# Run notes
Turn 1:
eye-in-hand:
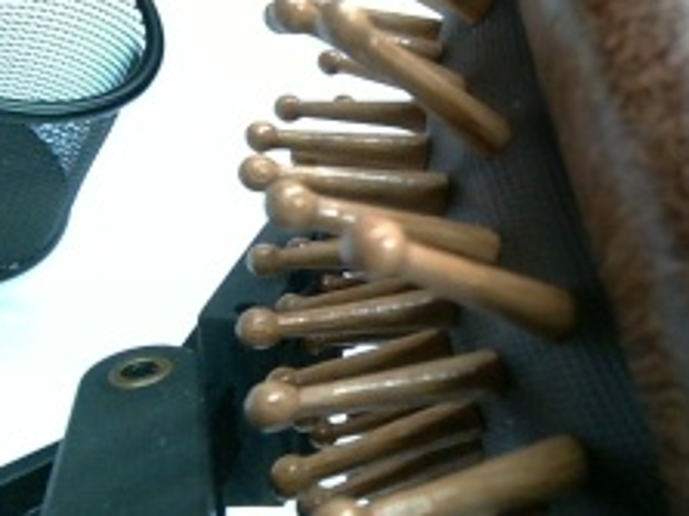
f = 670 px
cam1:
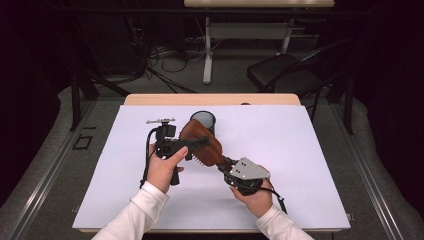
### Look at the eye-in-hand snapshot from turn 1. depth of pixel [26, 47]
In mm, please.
Measured from the camera, pixel [26, 47] is 245 mm away.

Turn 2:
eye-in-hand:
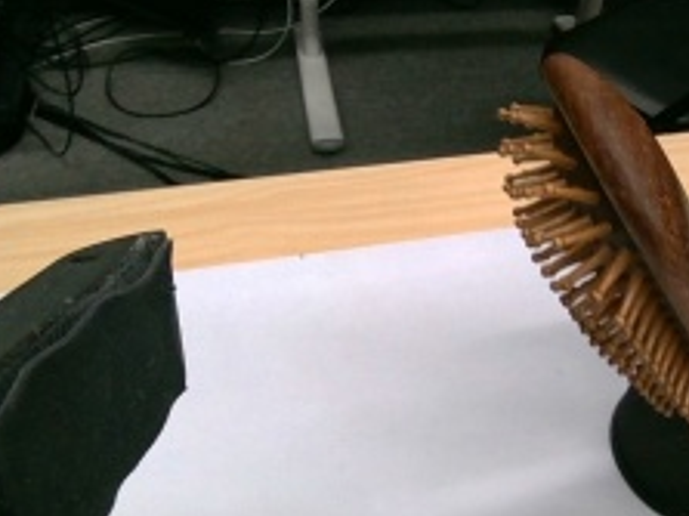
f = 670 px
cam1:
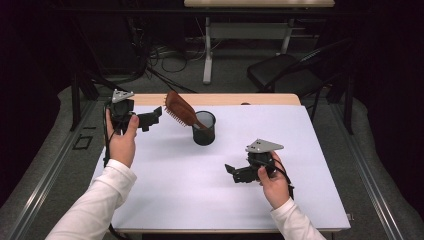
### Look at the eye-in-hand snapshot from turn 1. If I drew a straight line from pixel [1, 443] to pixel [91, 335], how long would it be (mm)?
In the real scene, pixel [1, 443] and pixel [91, 335] are separated by 47 mm, point to point.

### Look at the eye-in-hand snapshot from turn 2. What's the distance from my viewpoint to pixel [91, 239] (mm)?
Seen from the camera, pixel [91, 239] lies at a depth of 444 mm.

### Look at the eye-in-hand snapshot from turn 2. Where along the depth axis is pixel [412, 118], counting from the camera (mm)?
The image puts pixel [412, 118] at a depth of 1601 mm.

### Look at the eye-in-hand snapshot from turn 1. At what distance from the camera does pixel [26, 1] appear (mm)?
Relative to the camera, pixel [26, 1] sits at a depth of 234 mm.

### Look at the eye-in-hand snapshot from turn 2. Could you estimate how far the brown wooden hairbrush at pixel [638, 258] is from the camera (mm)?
The brown wooden hairbrush at pixel [638, 258] appears at a camera distance of 147 mm.

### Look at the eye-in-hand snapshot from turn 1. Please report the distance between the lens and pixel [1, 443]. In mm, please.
Seen from the camera, pixel [1, 443] lies at a depth of 230 mm.

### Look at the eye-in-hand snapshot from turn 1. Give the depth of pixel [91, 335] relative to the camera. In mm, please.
The camera sees pixel [91, 335] at a depth of 263 mm.

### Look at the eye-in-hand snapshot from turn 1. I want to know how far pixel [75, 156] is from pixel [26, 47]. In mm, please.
The distance of pixel [75, 156] from pixel [26, 47] is about 56 mm.

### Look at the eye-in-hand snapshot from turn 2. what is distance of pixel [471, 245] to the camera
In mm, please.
Pixel [471, 245] has a depth from the camera of 404 mm.

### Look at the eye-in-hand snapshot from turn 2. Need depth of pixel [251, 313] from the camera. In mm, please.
The distance from the camera to pixel [251, 313] is 373 mm.

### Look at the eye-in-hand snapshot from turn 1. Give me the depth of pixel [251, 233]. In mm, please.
Pixel [251, 233] lies at roughly 327 mm from the camera.

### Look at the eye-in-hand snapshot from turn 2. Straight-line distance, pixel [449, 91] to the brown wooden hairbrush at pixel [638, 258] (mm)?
A string stretched from pixel [449, 91] to the brown wooden hairbrush at pixel [638, 258] would measure 1605 mm.

